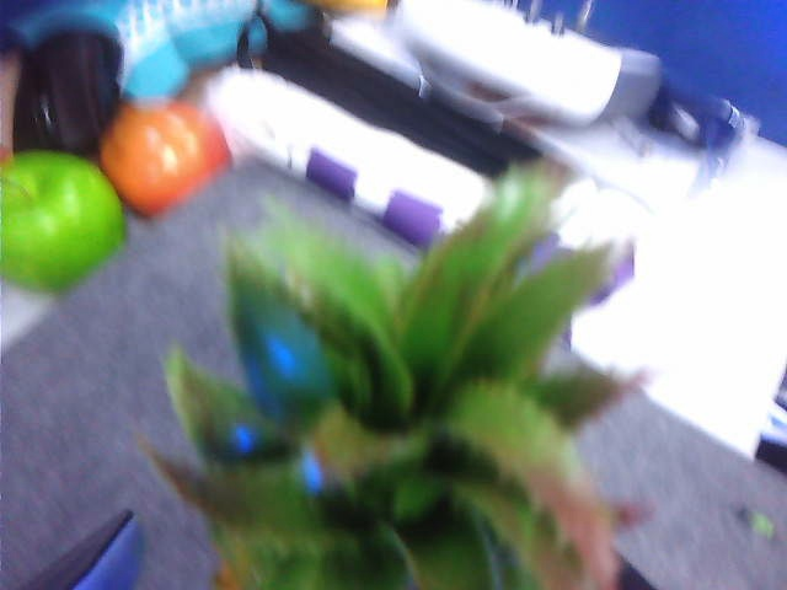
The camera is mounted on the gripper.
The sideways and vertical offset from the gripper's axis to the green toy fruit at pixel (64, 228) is 0.173 meters to the left and 0.033 meters down.
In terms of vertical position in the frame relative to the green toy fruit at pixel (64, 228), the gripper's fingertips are further down.
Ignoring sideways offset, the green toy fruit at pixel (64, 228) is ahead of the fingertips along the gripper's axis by 0.212 meters.
